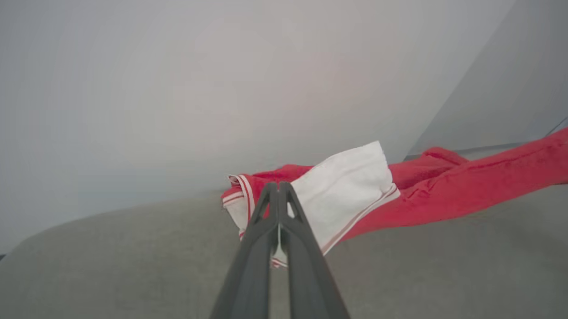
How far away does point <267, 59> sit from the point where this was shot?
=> About 14.3 inches from the camera.
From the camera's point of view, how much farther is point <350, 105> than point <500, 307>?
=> Point <350, 105> is farther by 8.2 inches.
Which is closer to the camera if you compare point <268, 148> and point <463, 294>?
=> It looks like point <463, 294> is nearer.
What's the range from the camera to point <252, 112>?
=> Looks like 17.3 inches.
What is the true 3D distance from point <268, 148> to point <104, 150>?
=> Best guess: 13.3 inches.
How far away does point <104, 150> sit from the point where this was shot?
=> It's roughly 17.4 inches from the lens.
